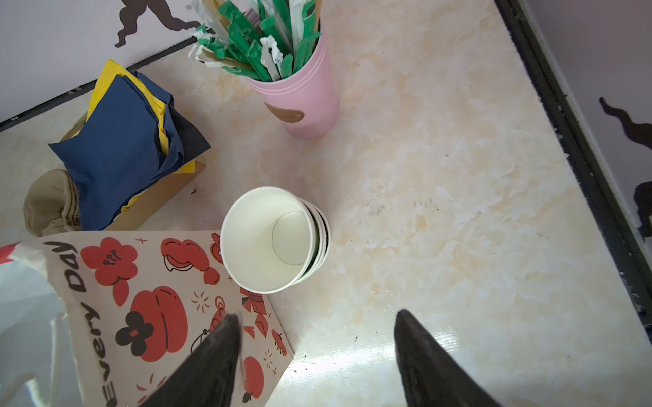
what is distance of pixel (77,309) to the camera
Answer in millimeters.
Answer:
139 millimeters
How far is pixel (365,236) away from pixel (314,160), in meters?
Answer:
0.142 meters
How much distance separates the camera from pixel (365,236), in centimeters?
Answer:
35.0 centimeters
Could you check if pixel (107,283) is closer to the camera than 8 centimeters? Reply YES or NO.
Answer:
NO
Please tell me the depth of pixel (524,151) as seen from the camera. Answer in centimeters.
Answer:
32.0 centimeters
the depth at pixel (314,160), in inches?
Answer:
15.1 inches
